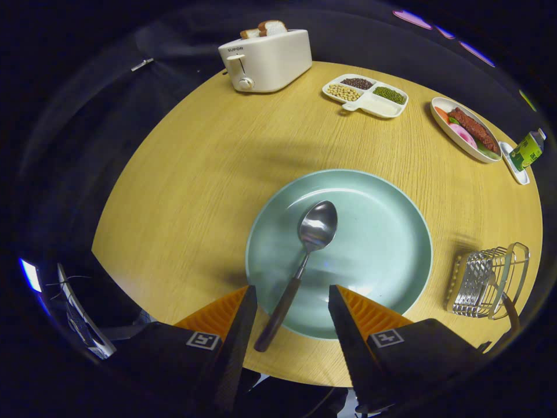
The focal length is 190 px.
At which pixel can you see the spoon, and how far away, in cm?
(305, 255), 19.8 centimeters
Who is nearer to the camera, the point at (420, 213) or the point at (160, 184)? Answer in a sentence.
Of the two, the point at (420, 213) and the point at (160, 184), the one nearest the camera is the point at (420, 213).
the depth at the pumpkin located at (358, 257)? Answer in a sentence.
No pumpkin in view, so I can't say.
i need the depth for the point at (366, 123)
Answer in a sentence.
Along the camera's viewing axis, the point at (366, 123) is 26.7 centimeters out.
